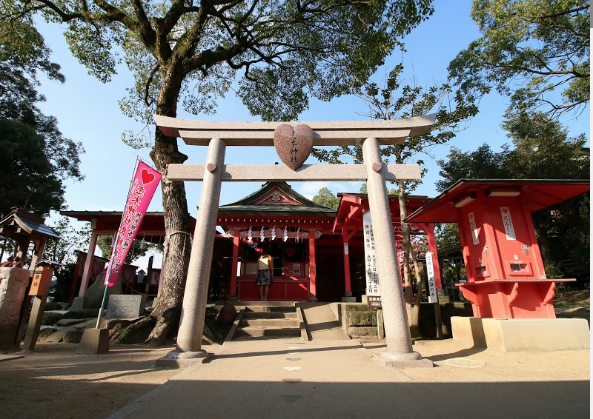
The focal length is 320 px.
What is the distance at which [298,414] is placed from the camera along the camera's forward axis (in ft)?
9.12

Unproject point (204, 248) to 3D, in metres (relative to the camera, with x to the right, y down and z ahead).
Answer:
(-1.54, 0.65, 5.33)

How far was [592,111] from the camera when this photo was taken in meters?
1.70

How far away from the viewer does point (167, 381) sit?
3.75 m

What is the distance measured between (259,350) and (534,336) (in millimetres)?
4962

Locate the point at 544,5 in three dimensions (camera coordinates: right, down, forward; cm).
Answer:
(804, -662, 1034)

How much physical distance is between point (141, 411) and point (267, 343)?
443 cm

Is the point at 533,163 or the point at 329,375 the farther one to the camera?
the point at 533,163

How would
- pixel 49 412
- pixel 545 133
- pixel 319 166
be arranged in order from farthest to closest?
1. pixel 545 133
2. pixel 319 166
3. pixel 49 412

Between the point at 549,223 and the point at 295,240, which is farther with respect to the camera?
the point at 549,223

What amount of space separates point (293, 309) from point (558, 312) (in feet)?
33.8

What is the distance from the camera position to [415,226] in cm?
1216

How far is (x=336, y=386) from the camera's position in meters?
3.63

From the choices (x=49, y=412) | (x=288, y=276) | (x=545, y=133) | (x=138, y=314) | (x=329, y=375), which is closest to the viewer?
(x=49, y=412)

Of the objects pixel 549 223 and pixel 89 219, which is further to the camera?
pixel 549 223

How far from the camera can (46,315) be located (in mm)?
10062

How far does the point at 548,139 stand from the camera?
1741cm

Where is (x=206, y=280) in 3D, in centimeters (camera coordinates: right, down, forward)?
(-148, 118, 525)

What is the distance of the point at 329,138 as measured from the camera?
6.16 metres

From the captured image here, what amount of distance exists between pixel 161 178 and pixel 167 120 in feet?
7.58

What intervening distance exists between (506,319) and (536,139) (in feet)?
53.4

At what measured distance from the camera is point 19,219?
6.47 m

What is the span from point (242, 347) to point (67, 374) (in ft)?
9.94
